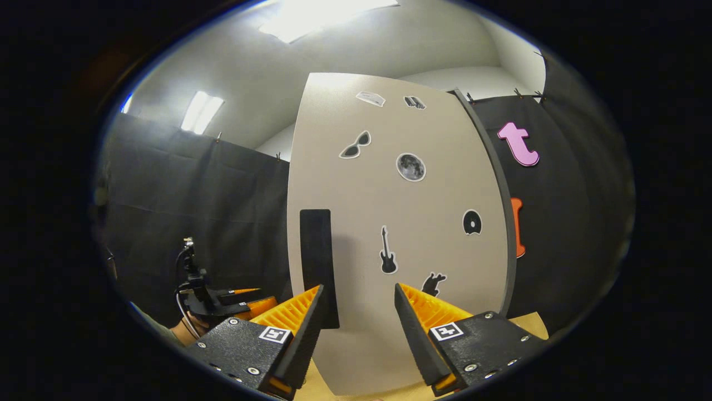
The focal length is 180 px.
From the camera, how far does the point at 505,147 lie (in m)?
0.640
